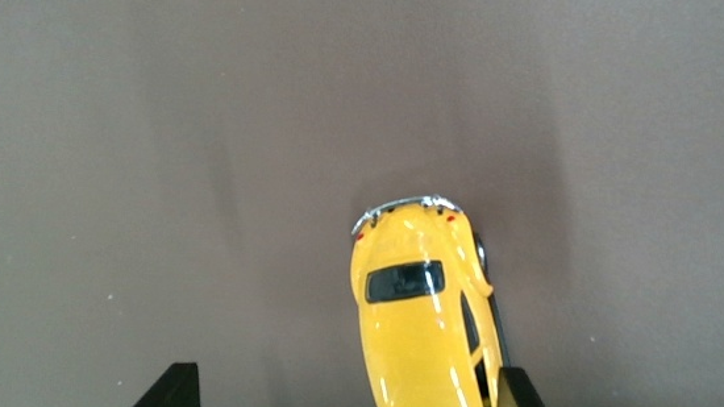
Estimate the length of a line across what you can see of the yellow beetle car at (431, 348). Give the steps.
True size ≈ 4.7 cm
Opposite edges: (366, 362), (501, 335)
Size in pixels = √((501 − 366)² + (362 − 335)²) = 138 px
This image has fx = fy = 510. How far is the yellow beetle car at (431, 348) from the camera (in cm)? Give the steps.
Depth = focal length × true size / size in pixels = 510 × 4.7 / 138 = 17.4 cm
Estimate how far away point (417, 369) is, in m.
0.164
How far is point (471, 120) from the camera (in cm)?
17.6
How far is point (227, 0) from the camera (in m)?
0.196
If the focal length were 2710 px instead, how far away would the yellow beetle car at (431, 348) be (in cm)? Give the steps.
Depth = focal length × true size / size in pixels = 2710 × 4.7 / 138 = 92.3 cm
